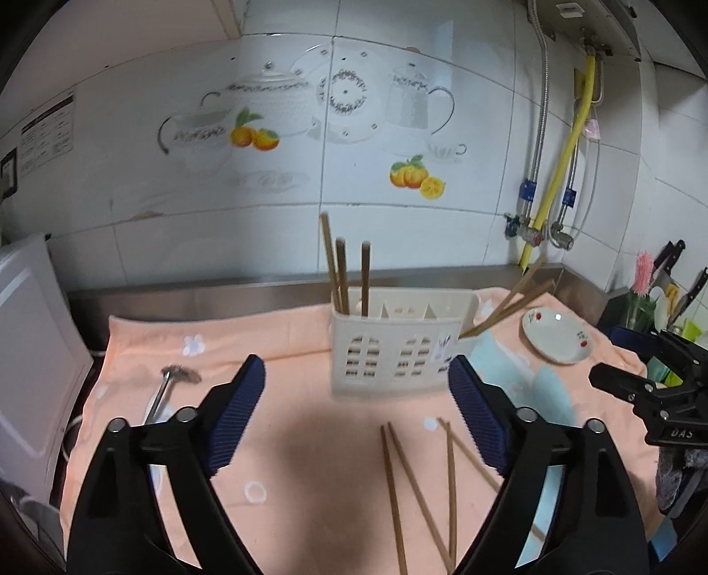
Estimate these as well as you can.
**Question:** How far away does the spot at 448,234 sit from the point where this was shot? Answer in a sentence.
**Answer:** The camera sees the spot at 448,234 at a depth of 0.455 metres.

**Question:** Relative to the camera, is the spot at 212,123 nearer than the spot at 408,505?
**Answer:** No.

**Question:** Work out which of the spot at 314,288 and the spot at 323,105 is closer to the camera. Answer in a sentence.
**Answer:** Between the spot at 314,288 and the spot at 323,105, the one closer to the camera is the spot at 323,105.

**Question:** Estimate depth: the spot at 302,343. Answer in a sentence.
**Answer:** From where the picture was taken, the spot at 302,343 is about 0.404 metres away.

